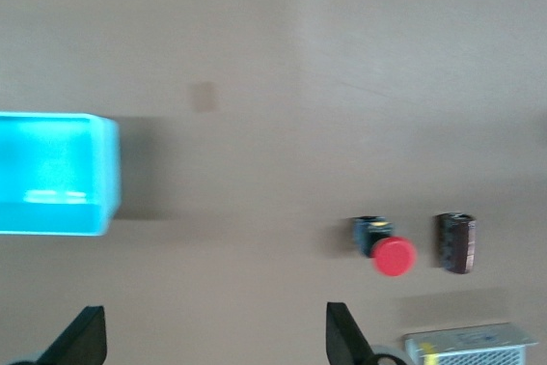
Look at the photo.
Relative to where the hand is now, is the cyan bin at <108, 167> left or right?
left

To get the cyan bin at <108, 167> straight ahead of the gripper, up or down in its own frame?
up

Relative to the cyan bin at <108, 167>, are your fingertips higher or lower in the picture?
lower

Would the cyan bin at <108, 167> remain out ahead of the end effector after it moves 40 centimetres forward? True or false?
false

